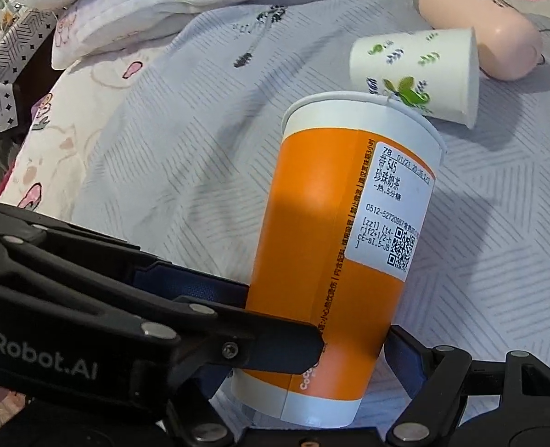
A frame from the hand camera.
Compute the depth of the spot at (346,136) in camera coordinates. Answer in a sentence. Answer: By my estimate, the spot at (346,136) is 4.6 in from the camera.
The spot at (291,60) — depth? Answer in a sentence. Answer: Relative to the camera, the spot at (291,60) sits at a depth of 11.4 in.
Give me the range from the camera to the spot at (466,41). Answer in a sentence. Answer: By my estimate, the spot at (466,41) is 6.1 in from the camera.
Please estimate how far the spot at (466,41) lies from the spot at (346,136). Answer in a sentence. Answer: The real-world distance between the spot at (466,41) and the spot at (346,136) is approximately 4.7 in.
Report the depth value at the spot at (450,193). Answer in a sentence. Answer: The spot at (450,193) is at a depth of 7.4 in.
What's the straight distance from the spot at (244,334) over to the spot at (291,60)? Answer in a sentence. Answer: The direct distance between the spot at (244,334) and the spot at (291,60) works out to 10.6 in.
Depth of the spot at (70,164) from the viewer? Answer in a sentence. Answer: The distance between the lens and the spot at (70,164) is 15.8 in.
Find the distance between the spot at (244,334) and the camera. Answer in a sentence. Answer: The spot at (244,334) has a depth from the camera of 3.5 in.
